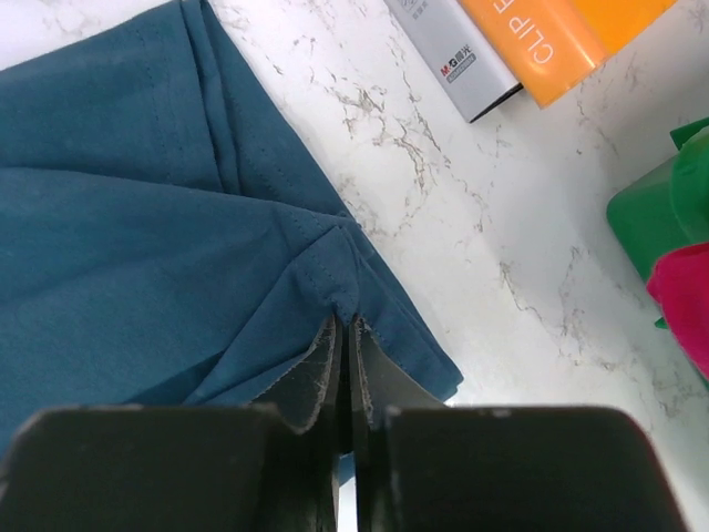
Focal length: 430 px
How far is the hem at (321,259) from the point at (350,201)? I need it in inches. Leave out the unit. Answer: 1.2
Can you tell how far the hem at (321,259) is from the camera? I need it in inches. Leave out the unit. Answer: 5.8
Please report the distance between the lens and the point at (473,164). I need it in inches. Leave out the unit. Answer: 6.8
Depth estimate for the point at (350,201), please. I need it in inches. Leave out the unit. Answer: 6.6
How long would a straight line from the point at (401,252) to the point at (263,198) be? I need it in inches. Leave out the unit. Answer: 2.2
Tell me the distance from the viewpoint to the point at (401,252). I need it in inches. Leave out the unit. Answer: 6.6
Depth reading at the point at (263,198)? I need it in inches. Leave out the unit. Answer: 6.2
